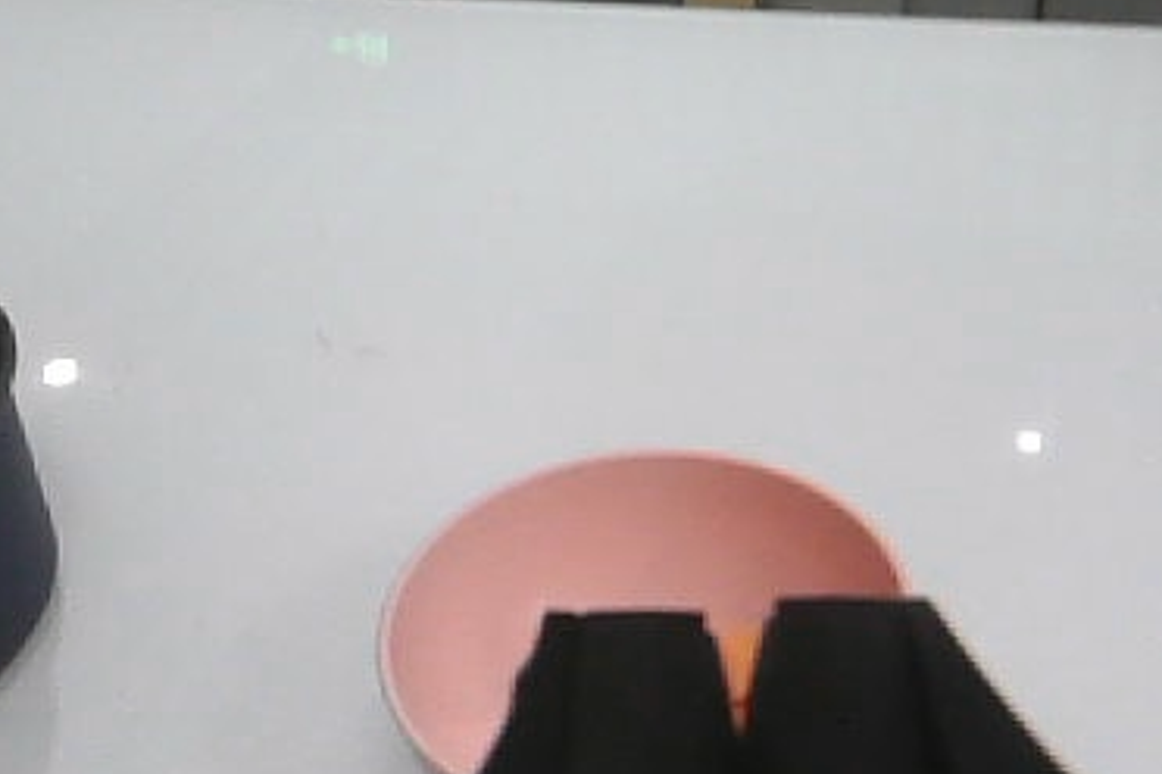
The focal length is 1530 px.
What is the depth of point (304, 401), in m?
0.580
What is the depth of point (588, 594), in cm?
45.4
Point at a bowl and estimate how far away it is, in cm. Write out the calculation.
Pixel: (716, 538)
Opposite edges: (382, 676), (836, 499)
Size in pixels = √((836 − 382)² + (676 − 499)²) = 487 px
Real size ≈ 13.4 cm
Depth = focal length × real size / size in pixels = 1530 × 13.4 / 487 = 42.1 cm
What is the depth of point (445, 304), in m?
0.637
